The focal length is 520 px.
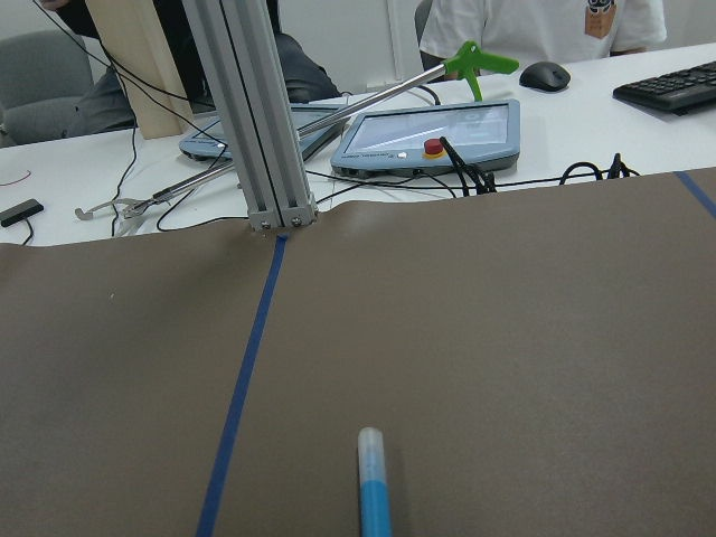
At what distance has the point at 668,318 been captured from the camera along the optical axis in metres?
0.370

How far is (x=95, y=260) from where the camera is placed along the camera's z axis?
1.868ft

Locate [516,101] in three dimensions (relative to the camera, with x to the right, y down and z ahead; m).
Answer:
(0.271, -0.283, 0.885)

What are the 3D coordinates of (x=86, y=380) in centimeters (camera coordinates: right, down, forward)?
(-22.2, 9.4, 42.2)

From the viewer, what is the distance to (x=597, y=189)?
0.511 metres

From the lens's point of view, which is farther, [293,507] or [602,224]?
[602,224]

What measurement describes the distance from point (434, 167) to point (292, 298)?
42.5 centimetres

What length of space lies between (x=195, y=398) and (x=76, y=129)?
46.64 inches

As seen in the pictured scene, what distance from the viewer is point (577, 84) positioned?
3.238 ft

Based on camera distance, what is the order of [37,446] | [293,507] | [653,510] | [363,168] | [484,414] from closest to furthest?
[653,510]
[293,507]
[484,414]
[37,446]
[363,168]

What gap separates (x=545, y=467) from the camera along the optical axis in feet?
0.990

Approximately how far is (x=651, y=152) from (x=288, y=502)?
0.714 m

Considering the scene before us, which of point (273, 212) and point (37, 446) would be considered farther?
point (273, 212)

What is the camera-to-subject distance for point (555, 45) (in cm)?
123.1

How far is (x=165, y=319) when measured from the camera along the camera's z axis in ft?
1.531

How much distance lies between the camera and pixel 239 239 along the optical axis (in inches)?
21.60

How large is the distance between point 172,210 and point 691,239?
0.731 meters

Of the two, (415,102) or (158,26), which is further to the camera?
(158,26)

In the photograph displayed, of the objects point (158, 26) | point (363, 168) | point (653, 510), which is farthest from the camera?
point (158, 26)

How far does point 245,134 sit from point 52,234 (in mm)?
556

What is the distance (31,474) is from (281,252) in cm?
27.2

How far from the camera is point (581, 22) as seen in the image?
3.939 ft

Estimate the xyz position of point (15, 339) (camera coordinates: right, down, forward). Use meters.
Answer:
(-0.321, 0.068, 0.481)
